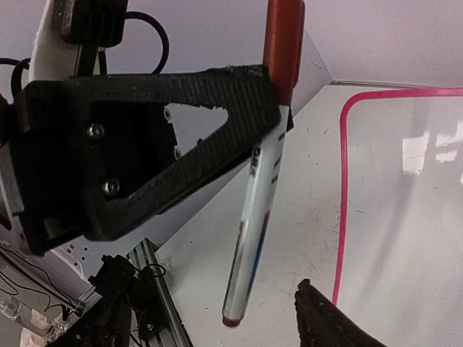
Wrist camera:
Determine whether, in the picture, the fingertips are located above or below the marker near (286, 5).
below
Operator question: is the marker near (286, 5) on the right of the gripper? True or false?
true
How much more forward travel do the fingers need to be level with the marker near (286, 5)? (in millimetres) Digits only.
23
